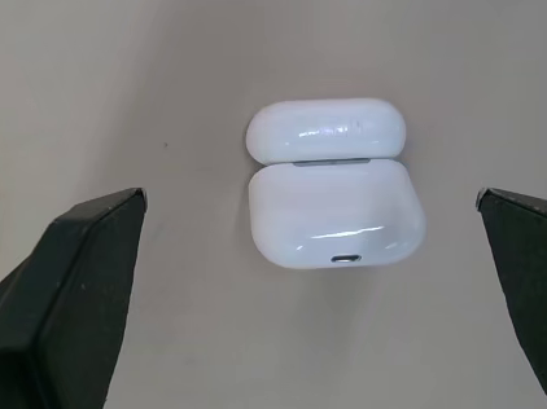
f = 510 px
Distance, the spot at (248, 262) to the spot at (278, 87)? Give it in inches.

approx 2.0 in

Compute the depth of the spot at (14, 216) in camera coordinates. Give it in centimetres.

About 14.4 cm from the camera.

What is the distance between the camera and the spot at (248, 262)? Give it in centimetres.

It's roughly 14.8 cm from the lens.

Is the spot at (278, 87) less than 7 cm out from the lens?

no

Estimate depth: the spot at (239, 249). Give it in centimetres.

It's 14.8 cm away.

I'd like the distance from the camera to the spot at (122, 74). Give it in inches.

I'd say 5.7 in.

